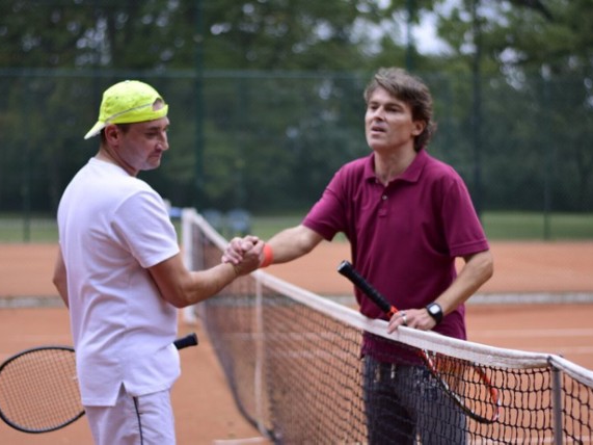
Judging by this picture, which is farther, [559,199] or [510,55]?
[510,55]

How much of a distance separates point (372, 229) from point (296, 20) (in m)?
23.5

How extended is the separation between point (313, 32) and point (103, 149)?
24.3 metres

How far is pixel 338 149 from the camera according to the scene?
13793mm

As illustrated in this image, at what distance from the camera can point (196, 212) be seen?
42.2 feet

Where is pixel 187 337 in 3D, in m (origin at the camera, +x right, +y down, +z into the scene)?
(-0.40, 0.43, 3.44)

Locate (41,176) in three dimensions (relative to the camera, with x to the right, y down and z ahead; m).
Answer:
(-4.00, -0.72, 14.54)

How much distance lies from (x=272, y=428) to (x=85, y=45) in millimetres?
13557

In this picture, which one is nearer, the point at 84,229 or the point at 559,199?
the point at 84,229

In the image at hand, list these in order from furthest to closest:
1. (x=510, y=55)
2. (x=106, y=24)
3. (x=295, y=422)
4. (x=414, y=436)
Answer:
(x=510, y=55), (x=106, y=24), (x=295, y=422), (x=414, y=436)

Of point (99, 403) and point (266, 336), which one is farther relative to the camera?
point (266, 336)

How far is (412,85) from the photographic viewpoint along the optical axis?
11.8 ft

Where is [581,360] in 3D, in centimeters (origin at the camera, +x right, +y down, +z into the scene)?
(258, 125, 844)

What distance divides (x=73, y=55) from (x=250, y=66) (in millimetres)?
6339

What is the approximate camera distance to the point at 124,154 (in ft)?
10.0

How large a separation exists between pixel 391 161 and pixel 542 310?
9144 millimetres

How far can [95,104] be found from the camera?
14036 mm

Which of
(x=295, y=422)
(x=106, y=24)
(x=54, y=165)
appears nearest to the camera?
(x=295, y=422)

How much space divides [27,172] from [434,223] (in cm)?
1205

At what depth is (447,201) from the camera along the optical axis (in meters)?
3.40

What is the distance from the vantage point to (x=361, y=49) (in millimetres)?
30498

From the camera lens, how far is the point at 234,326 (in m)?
8.62

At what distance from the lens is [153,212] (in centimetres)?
291
